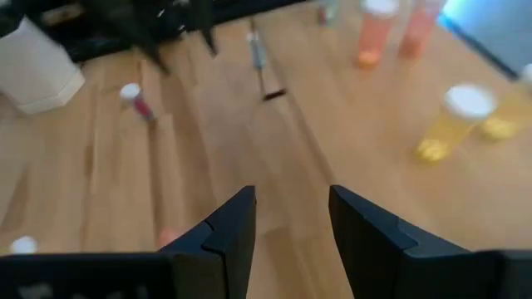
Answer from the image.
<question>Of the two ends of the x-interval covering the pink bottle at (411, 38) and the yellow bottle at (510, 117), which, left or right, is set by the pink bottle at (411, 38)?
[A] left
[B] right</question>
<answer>A</answer>
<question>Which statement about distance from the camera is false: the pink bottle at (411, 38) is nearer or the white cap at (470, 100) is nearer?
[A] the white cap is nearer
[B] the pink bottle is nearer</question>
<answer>B</answer>
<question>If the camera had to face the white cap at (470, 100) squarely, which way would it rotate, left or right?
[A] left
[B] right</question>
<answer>B</answer>
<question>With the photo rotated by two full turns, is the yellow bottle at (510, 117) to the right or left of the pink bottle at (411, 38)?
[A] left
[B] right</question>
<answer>B</answer>
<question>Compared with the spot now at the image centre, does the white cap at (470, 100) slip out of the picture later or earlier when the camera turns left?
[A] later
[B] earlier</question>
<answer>B</answer>
